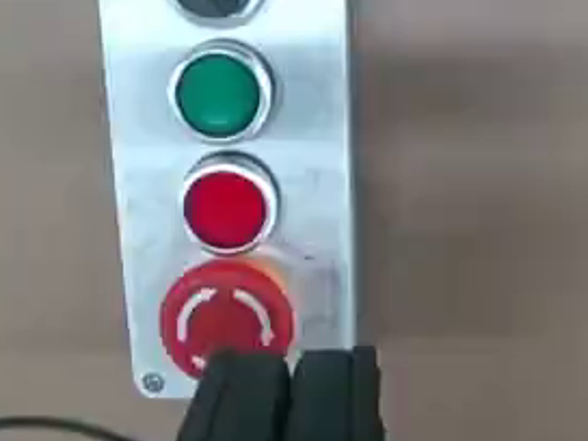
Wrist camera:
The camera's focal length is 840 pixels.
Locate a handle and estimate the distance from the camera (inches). Handle not found.
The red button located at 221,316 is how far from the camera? 10 inches.
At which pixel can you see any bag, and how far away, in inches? Not visible.
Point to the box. 297,111
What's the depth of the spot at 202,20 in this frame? 9 inches.
